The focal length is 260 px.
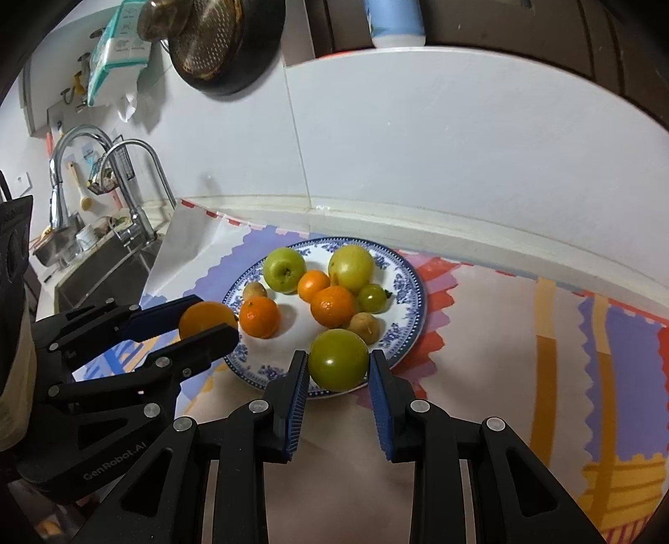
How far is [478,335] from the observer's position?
0.21m

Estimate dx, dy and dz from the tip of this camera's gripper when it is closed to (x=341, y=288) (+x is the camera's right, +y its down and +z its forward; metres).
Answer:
(0.002, -0.036, 0.102)

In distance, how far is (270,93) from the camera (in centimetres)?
25.2

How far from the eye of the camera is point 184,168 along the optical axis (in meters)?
0.43

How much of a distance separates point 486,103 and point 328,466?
0.33 metres

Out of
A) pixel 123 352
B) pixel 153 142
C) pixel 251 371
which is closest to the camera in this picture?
pixel 251 371

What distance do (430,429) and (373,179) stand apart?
277 mm

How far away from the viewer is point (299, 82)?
0.23m

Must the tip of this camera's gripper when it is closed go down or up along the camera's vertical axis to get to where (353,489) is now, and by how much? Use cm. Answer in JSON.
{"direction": "down", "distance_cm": 10.1}

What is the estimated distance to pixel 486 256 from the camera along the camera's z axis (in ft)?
0.84

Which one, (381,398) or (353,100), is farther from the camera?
(353,100)

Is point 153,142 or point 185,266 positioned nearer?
point 185,266

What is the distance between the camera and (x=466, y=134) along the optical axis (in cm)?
19.5

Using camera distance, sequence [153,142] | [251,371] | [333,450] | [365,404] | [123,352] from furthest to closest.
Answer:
[153,142]
[123,352]
[251,371]
[365,404]
[333,450]

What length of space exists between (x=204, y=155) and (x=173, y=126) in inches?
4.62

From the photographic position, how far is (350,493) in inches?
5.27

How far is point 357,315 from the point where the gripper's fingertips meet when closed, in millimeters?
93

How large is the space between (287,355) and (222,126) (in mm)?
357

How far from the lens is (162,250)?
1.176ft

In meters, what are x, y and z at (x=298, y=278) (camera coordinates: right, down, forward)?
(-0.042, -0.010, 0.270)

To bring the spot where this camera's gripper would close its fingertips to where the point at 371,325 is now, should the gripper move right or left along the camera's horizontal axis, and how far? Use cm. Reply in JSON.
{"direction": "right", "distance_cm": 2.7}

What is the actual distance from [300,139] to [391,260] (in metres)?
0.19

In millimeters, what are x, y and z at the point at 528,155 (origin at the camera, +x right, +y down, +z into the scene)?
(184, -127, 173)

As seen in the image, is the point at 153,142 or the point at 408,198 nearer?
the point at 408,198

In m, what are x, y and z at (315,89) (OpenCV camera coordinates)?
(-0.026, -0.225, 0.229)

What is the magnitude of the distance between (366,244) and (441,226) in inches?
3.78

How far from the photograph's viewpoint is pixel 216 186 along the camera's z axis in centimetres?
42.3
